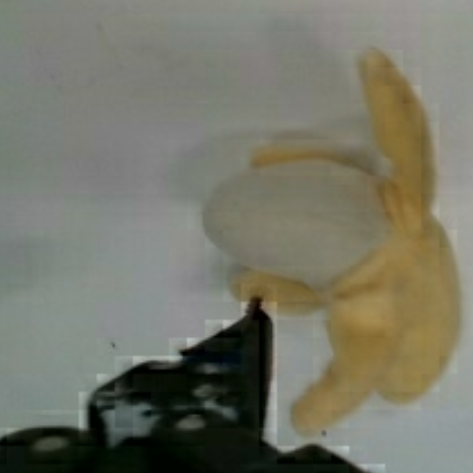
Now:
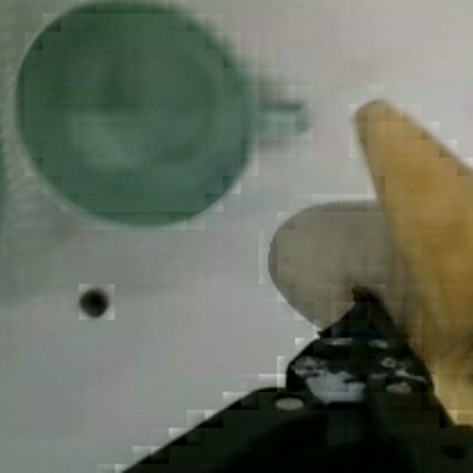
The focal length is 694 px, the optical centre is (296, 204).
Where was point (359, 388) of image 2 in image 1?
on the gripper
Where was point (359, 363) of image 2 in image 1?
on the gripper
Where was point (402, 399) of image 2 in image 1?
on the gripper
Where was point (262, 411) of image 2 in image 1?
on the gripper
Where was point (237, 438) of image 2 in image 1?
on the gripper
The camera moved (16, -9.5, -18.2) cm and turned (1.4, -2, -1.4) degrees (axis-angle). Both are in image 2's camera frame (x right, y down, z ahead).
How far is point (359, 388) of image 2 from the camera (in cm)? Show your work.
Same point in image 1: it moves with the camera, so can't triangulate
Depth ≈ 11.4 cm
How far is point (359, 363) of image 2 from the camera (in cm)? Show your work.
Same point in image 1: it moves with the camera, so can't triangulate
Depth ≈ 12.6 cm
